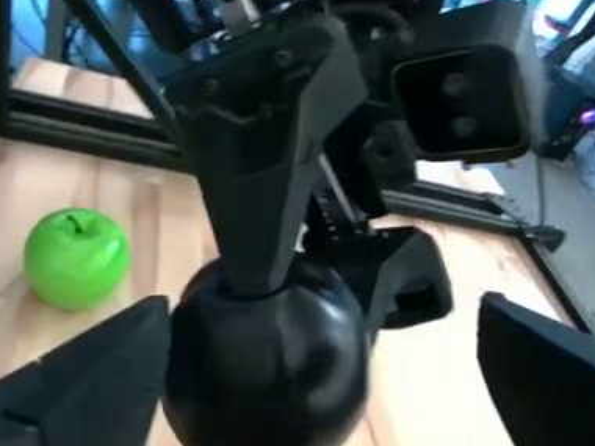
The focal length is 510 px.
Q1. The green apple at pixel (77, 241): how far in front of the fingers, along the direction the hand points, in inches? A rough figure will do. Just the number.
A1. 11

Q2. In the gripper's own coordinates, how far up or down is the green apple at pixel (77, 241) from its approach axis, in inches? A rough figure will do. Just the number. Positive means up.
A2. -3

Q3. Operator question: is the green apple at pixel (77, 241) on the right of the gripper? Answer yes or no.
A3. No

